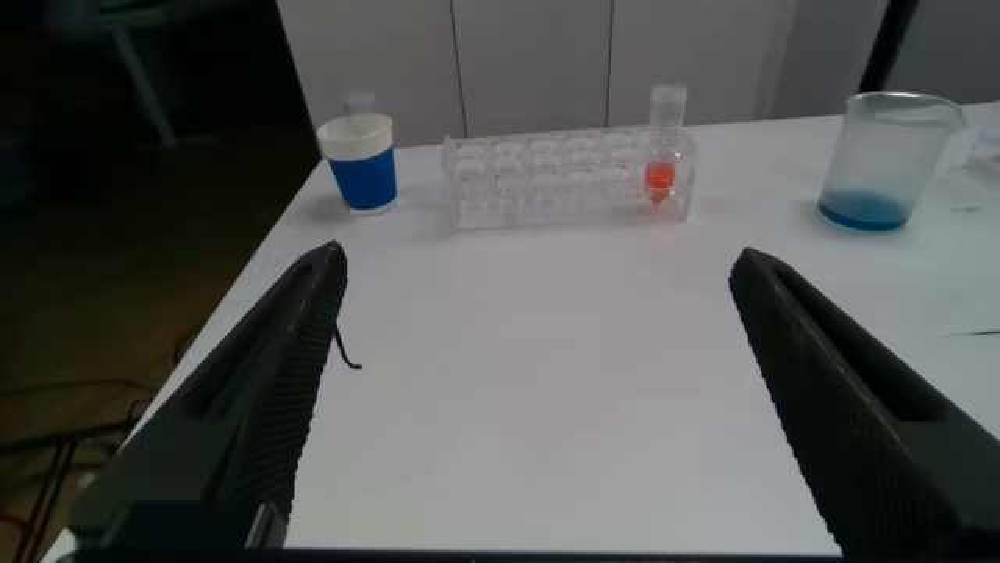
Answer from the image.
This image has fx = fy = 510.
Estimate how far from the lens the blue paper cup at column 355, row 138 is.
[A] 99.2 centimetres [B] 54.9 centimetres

[B] 54.9 centimetres

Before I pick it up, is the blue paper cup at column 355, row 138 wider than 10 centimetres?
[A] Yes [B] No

[B] No

